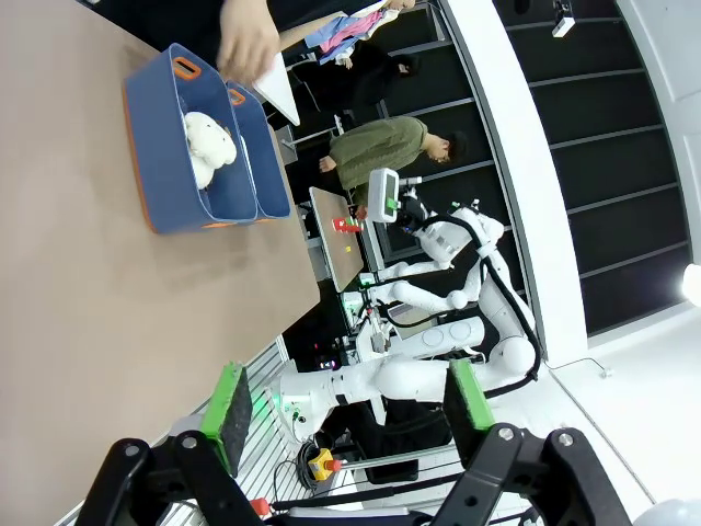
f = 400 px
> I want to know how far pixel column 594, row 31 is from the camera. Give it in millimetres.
About 3543 millimetres
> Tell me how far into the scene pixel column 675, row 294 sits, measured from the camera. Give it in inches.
About 156.0 inches
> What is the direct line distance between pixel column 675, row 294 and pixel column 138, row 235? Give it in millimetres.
About 5745 millimetres
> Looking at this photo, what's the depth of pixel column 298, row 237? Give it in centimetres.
About 118.9 centimetres
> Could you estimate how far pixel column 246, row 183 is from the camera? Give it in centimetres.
About 65.8 centimetres
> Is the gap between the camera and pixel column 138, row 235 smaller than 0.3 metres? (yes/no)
No
